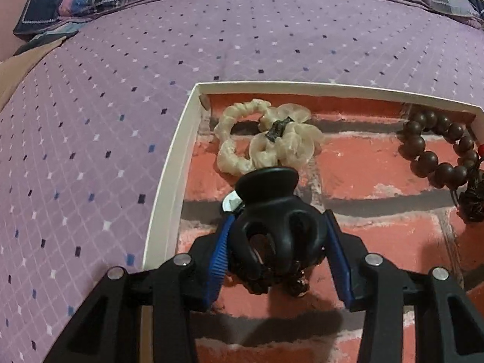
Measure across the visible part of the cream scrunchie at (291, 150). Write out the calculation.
Actual span ≈ 7.6 cm
Edges: (219, 140), (317, 128)
Span in the image = √((317 - 219)² + (140 - 128)²) = 99 px
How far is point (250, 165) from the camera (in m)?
0.16
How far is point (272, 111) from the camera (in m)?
0.19
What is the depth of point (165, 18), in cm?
41.8
